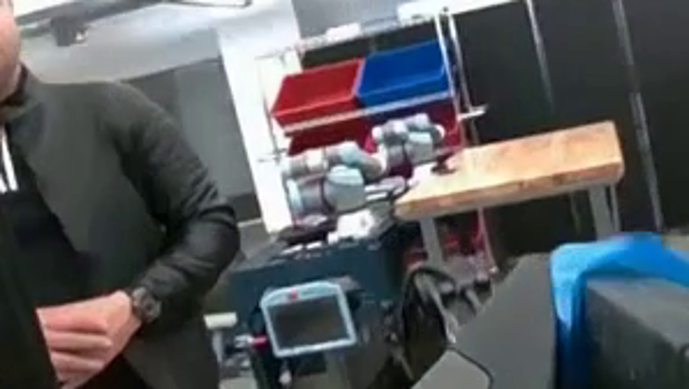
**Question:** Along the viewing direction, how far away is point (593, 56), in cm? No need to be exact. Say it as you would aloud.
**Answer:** Four hundred forty-eight centimetres

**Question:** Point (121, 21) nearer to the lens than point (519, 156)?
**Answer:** No

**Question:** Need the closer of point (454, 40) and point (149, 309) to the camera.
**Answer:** Point (149, 309)

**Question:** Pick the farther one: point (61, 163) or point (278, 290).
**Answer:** Point (278, 290)

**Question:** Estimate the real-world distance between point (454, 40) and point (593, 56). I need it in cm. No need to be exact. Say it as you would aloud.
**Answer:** Ninety centimetres

